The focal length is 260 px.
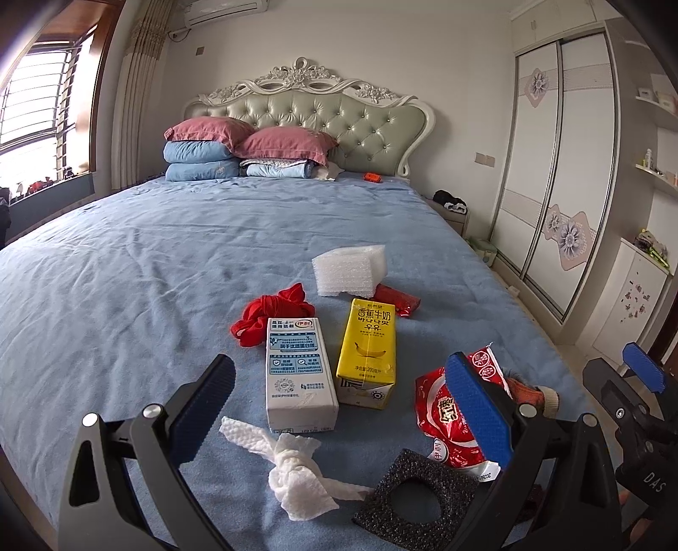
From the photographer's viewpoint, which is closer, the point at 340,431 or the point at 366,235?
the point at 340,431

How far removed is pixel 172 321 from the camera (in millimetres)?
282

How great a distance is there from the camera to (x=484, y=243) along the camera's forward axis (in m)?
2.00

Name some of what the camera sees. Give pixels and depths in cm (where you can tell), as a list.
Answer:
- red packet (398, 299)
- crumpled white tissue (293, 471): 12.2 cm
- blue bed (127, 263): 39.7 cm
- yellow banana-milk carton (370, 352): 22.2 cm
- red snack wrapper (449, 420): 17.2 cm
- white milk carton (299, 373): 19.4 cm

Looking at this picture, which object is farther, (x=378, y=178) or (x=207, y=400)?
(x=378, y=178)

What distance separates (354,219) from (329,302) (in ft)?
1.44

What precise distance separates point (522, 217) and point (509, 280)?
500 millimetres

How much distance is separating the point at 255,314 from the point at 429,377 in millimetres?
189

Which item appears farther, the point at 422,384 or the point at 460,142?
the point at 460,142

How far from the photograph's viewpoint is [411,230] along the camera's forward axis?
0.72 m

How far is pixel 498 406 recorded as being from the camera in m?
0.07

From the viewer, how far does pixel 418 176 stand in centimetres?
194.7

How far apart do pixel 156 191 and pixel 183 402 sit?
151.1 centimetres

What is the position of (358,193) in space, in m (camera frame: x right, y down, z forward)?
(0.084, -0.416, 1.163)

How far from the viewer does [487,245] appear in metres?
1.97

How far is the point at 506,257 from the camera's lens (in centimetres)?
181.0

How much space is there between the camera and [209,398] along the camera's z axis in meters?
0.08

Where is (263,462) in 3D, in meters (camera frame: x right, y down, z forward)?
(-0.058, 0.135, 0.156)
